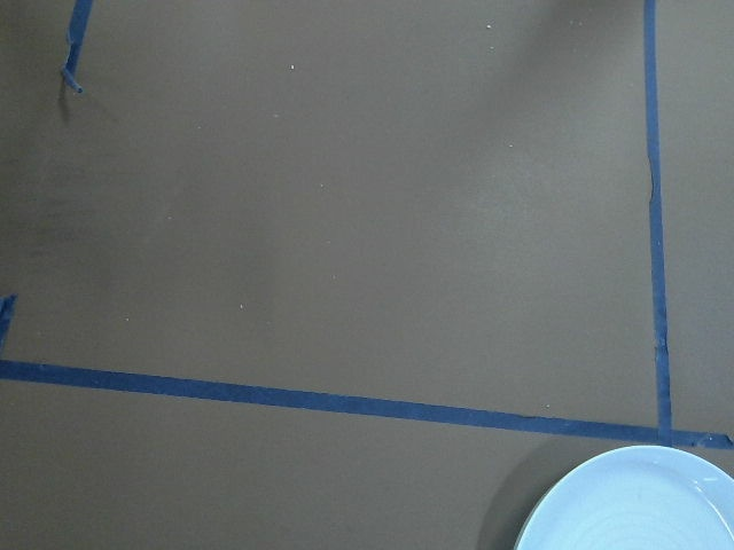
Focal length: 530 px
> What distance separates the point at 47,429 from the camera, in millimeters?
282 millimeters
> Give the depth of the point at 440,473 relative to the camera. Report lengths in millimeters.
312 millimeters
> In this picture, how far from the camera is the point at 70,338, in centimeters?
29.3 centimeters
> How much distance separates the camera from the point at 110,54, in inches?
13.0 inches
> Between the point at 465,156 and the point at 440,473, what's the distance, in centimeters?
20.4 centimeters
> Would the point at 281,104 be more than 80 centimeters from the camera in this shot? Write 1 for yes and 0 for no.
0
